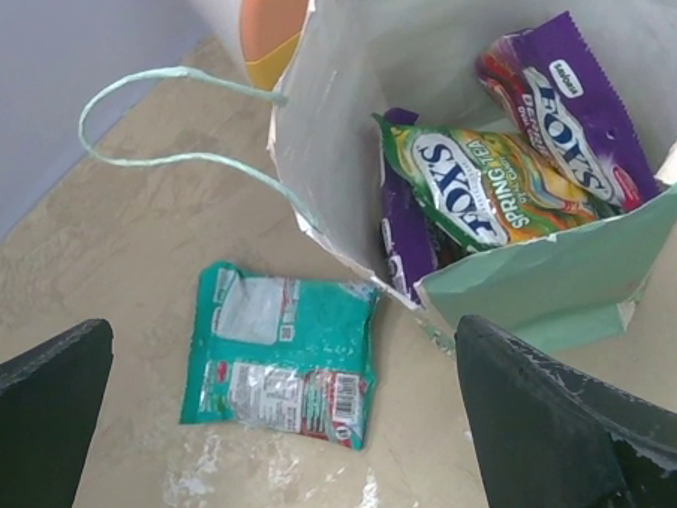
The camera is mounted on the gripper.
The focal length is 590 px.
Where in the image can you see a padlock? No padlock visible.
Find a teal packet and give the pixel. 277,352
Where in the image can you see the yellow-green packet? 487,176
